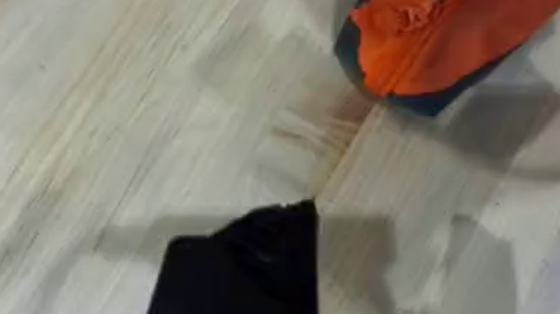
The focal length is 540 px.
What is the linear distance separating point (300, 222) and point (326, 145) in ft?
0.584

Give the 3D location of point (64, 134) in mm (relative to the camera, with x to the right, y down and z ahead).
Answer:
(-124, -13, 324)

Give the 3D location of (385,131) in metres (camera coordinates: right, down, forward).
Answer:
(0.065, -0.015, 0.329)

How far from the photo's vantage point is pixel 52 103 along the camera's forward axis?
328 mm

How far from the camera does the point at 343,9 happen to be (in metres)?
0.343

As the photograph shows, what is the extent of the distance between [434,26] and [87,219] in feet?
0.707

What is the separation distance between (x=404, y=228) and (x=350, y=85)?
9.3 cm

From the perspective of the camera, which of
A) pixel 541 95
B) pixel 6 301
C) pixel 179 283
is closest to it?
pixel 179 283

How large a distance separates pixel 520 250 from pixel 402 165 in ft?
0.288

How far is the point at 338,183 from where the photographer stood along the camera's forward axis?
32.2cm

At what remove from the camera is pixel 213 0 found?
0.342 metres

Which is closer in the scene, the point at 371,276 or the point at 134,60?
the point at 371,276

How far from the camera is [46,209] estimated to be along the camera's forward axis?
316 mm

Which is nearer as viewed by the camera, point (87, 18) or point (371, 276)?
point (371, 276)

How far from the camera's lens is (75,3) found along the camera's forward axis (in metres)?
0.339

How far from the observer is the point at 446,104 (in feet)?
1.071

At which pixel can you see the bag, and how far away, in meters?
(474, 12), 0.264 meters

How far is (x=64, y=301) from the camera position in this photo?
30.7 centimetres
